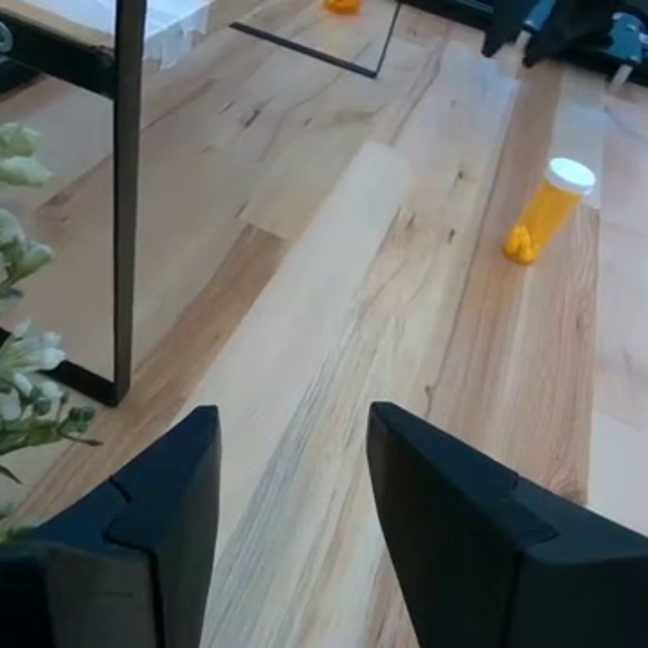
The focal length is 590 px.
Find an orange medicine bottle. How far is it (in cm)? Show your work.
Location: (567, 180)
Opposite edges: (522, 263), (577, 162)
Apparent span = sqrt((577 - 522)**2 + (263 - 162)**2) = 115 px
Real span ~ 6.6 cm
Depth = focal length * real span / apparent span = 590 * 6.6 / 115 = 33.9 cm
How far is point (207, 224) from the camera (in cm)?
33.7
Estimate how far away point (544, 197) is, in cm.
33.5
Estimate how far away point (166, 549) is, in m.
0.063
